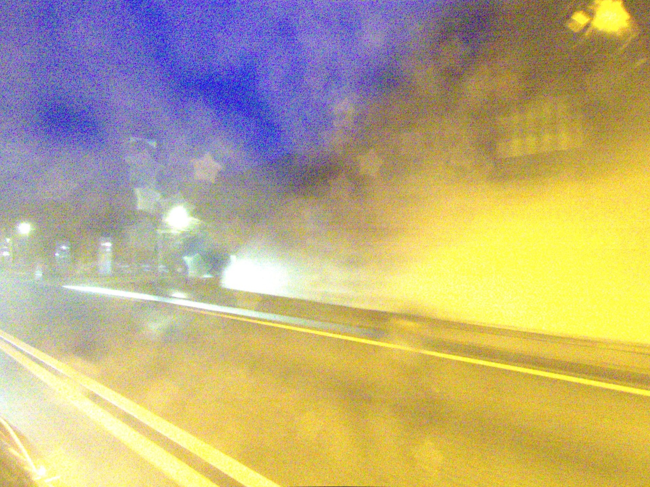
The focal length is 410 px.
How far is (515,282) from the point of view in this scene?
20.6 feet

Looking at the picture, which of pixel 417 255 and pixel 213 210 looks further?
pixel 213 210

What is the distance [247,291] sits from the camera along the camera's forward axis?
40.0ft

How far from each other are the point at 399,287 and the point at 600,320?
3.46 metres

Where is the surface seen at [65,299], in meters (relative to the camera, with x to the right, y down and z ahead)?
(-7.59, 1.60, 12.20)

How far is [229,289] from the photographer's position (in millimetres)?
12855

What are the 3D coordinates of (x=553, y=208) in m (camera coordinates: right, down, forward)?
(3.43, -0.51, 5.97)

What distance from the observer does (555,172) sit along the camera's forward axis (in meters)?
5.92

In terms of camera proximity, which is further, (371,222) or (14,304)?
(14,304)

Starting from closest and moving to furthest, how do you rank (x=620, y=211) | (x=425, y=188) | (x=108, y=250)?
(x=620, y=211) < (x=425, y=188) < (x=108, y=250)

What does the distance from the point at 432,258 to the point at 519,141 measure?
8.14 feet

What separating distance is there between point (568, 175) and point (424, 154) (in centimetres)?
253

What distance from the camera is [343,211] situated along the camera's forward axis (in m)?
9.33

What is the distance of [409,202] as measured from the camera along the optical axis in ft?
26.1

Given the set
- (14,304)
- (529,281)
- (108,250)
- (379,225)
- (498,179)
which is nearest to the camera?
(529,281)

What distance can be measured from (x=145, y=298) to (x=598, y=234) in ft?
35.7

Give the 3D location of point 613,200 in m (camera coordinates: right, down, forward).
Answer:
(3.98, -0.57, 5.43)

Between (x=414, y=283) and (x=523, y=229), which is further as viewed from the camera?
(x=414, y=283)

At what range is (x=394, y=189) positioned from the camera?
8196 mm

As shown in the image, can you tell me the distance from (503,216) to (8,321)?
9863 mm

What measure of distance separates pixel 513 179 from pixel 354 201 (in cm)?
359

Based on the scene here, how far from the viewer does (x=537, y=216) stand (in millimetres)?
6118

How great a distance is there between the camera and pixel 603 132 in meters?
5.45
